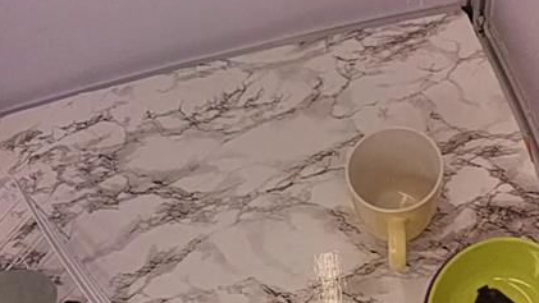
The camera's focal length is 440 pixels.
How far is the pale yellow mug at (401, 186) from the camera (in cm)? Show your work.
Physical span ≈ 9.2 cm
Opposite edges: (371, 134), (425, 227)
Span in the image = √((425 - 371)² + (227 - 134)²) = 108 px
Depth = focal length · physical span / span in the image = 440 · 9.2 / 108 = 37.5 cm
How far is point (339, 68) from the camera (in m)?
0.563
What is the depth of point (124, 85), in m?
0.664
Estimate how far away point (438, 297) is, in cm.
28.5
